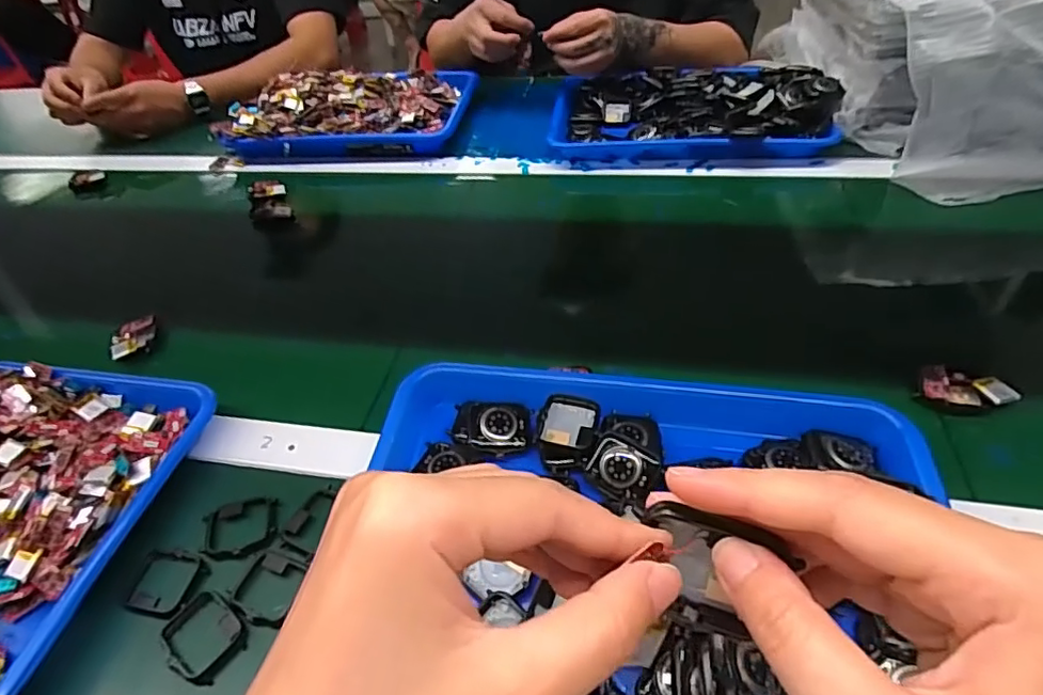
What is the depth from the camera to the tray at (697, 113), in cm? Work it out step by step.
Edges: (551, 119), (838, 107)
Actual size parallel to the image plane: about 35.6 cm
Apparent size = sqrt((838 - 551)^2 + (119 - 107)^2) = 287 px
Focal length: about 610 px
Depth = focal length * actual size / apparent size = 610 * 35.6 / 287 = 75.7 cm
